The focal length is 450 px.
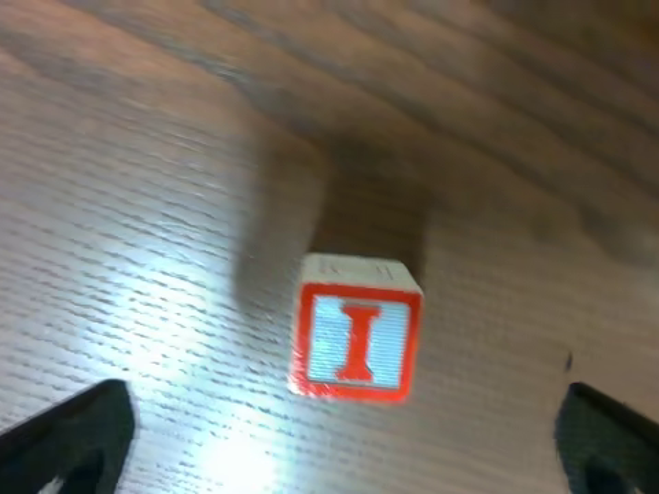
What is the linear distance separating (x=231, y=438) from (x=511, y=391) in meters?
0.09

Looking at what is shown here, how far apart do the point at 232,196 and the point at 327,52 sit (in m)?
0.05

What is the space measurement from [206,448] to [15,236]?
0.287 feet

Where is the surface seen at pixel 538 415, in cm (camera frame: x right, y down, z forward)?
(6.9, 5.6, 14.5)

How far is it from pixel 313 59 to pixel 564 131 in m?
0.07

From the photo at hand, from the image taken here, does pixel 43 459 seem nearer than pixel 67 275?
Yes

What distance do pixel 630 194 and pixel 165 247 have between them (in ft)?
0.46

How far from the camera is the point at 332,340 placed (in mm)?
107

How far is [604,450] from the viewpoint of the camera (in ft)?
0.25

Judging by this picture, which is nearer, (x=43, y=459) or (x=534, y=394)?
(x=43, y=459)

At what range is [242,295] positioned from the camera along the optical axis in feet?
0.45

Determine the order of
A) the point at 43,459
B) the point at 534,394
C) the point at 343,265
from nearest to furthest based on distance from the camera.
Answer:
the point at 43,459 → the point at 343,265 → the point at 534,394

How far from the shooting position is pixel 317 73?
0.12m

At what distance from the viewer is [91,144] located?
0.13 m

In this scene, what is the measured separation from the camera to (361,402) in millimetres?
143

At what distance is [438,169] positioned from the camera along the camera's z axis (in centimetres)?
12.9

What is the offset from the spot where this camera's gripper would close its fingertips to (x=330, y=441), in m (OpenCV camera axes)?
(-0.001, 0.030, 0.051)

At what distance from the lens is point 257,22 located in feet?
0.40

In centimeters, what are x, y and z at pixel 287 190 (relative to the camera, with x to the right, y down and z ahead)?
(-1.2, -1.7, 13.0)

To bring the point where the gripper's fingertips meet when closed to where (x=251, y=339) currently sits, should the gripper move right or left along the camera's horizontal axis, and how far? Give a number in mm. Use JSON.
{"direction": "left", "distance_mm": 26}

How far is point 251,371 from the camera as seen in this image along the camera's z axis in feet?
0.46

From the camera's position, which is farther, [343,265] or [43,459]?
[343,265]

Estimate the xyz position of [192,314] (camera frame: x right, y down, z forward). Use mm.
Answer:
(-42, 21, 138)

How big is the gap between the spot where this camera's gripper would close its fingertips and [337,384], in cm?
1.4

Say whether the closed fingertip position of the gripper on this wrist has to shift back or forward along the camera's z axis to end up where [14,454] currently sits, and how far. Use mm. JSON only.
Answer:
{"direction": "back", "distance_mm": 31}

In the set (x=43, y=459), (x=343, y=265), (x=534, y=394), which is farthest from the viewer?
(x=534, y=394)

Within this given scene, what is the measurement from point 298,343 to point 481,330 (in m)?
0.06
